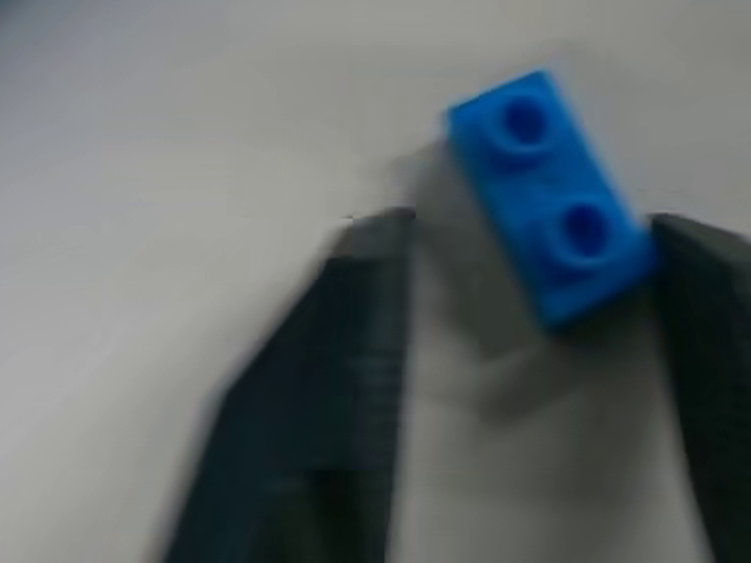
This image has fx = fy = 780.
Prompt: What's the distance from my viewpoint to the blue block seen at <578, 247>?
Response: 0.098 m

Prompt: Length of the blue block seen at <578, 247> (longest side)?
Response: 0.031 m

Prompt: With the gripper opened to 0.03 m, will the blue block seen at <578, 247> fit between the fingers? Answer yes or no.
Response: yes

